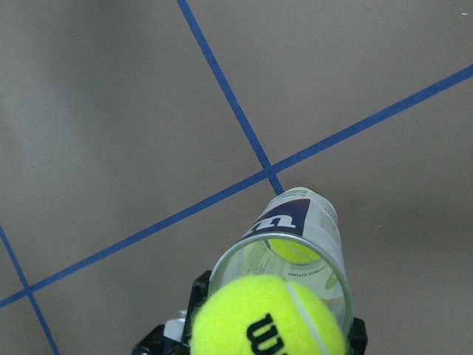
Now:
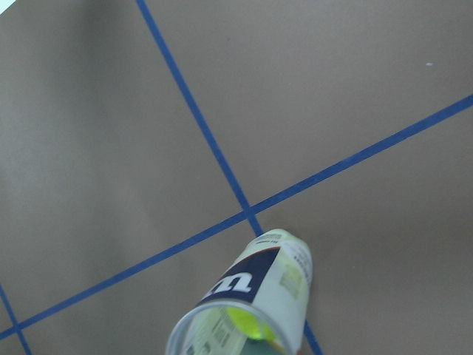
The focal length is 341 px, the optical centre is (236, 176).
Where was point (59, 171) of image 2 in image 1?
[72, 130]
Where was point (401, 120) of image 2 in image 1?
[433, 73]
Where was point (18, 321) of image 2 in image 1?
[29, 283]
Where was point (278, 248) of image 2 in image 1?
[308, 199]
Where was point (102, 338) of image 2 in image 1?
[115, 300]
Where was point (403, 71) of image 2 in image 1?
[436, 22]
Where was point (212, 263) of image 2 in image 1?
[230, 224]
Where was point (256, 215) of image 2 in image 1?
[277, 174]
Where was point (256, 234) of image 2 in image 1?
[277, 192]
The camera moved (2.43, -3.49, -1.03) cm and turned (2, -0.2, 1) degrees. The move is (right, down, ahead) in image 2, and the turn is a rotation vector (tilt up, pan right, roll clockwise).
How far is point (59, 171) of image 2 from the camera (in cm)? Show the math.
In image 1: (72, 130)
Lens distortion: small
Without the rotation = (72, 130) rotated by (-2, 0.2, -1) degrees = (73, 145)
Parallax in y = 145 - 171 = -26 px
Pixels from centre = 145 - 176 = -31 px
Depth = (focal length × move down - pixels from centre × move ahead) / parallax = (341 × (-3.49) - (-31) × (-1.03)) / (-26) = (-1190.09 - 31.93) / (-26) = -1222.02 / (-26) = 47.0 cm
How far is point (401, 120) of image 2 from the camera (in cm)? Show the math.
In image 1: (433, 73)
Lens distortion: small
Without the rotation = (433, 73) rotated by (-2, 0.2, -1) degrees = (431, 82)
Parallax in y = 82 - 120 = -38 px
Pixels from centre = 82 - 176 = -94 px
Depth = (focal length × move down - pixels from centre × move ahead) / parallax = (341 × (-3.49) - (-94) × (-1.03)) / (-38) = (-1190.09 - 96.82) / (-38) = -1286.91 / (-38) = 33.9 cm
